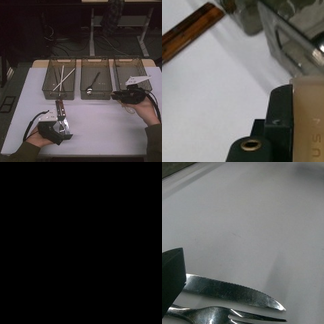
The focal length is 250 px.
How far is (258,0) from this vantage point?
0.213 meters

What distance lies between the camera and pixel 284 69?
257mm

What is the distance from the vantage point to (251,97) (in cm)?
24.7

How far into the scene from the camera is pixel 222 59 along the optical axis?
0.954ft

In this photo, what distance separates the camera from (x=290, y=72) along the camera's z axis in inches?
9.54

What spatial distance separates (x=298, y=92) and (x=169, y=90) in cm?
21.7

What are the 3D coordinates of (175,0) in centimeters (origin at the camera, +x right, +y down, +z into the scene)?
(-9.7, -11.8, 39.4)

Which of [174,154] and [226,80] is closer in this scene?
[174,154]

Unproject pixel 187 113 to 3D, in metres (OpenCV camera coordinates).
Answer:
(-0.052, 0.032, 0.257)

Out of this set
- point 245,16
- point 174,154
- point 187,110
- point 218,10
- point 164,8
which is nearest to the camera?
point 174,154

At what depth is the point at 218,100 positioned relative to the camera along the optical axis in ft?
0.843

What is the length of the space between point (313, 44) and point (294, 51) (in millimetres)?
47

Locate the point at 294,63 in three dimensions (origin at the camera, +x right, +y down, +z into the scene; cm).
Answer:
(4.6, -1.6, 21.9)

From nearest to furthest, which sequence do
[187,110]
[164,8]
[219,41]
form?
[187,110] < [219,41] < [164,8]

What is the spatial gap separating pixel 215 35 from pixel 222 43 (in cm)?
1.9

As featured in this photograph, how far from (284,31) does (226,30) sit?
135 millimetres

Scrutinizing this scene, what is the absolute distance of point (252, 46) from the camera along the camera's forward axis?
0.291m

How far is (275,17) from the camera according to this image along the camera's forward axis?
0.198m

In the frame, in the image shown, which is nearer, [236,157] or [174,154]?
[236,157]

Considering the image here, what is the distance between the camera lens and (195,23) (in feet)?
1.081

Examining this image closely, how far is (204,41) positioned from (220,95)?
90 millimetres

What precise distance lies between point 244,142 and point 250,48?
0.747 feet

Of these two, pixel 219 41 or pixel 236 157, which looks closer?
pixel 236 157
